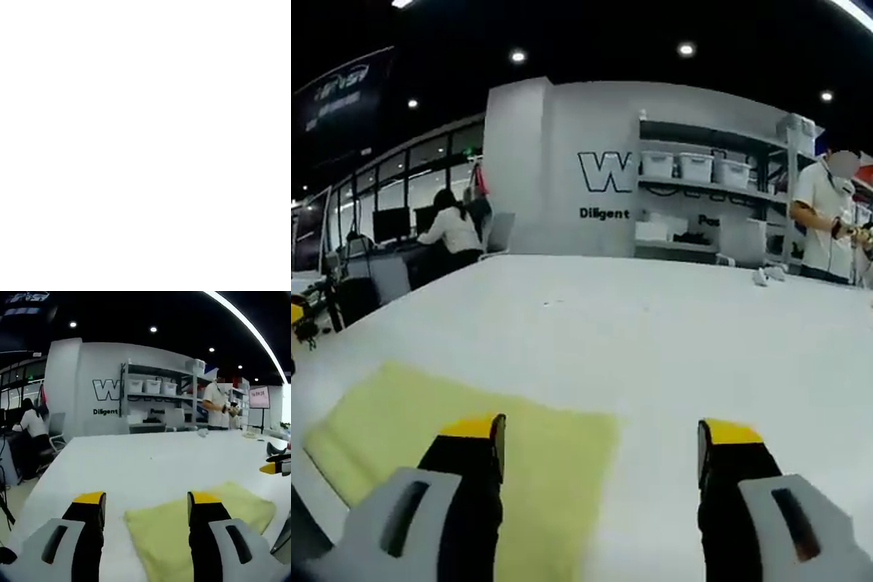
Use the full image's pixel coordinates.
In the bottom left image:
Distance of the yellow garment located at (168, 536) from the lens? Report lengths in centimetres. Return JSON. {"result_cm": 19}
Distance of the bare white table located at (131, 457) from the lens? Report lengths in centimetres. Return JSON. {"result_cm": 62}
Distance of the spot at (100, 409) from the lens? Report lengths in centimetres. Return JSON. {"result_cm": 255}
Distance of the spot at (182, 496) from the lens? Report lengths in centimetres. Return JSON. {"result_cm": 32}
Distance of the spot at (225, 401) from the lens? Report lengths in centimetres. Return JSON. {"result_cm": 152}
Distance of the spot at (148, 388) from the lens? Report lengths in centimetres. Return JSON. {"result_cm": 223}
